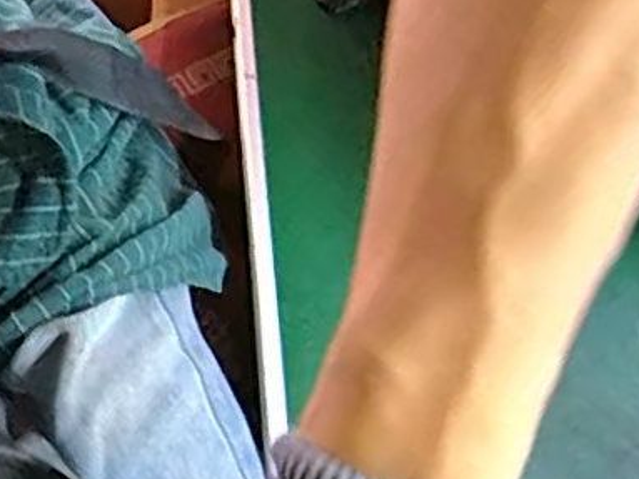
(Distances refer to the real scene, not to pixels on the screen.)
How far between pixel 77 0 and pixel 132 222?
0.428ft

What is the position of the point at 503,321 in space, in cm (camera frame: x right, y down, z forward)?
(3.9, 1.8, 22.1)

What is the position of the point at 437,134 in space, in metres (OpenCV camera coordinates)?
(0.026, -0.025, 0.228)

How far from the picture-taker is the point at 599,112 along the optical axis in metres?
0.218

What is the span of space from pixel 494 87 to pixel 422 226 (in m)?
0.035

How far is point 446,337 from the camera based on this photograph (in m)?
0.221

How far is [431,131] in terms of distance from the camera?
23.0 cm

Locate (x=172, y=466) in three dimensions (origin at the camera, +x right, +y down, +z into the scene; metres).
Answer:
(-0.057, 0.086, 0.358)

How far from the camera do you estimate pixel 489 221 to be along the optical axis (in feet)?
0.710

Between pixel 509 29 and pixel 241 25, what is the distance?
14.65 inches

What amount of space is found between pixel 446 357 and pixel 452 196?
3.6 centimetres

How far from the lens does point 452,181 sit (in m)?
0.222

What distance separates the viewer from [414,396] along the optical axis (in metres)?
0.223

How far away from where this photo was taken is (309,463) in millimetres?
228

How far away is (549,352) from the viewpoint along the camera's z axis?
8.99 inches

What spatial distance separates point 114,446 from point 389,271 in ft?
0.562

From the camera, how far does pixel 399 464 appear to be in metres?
0.225
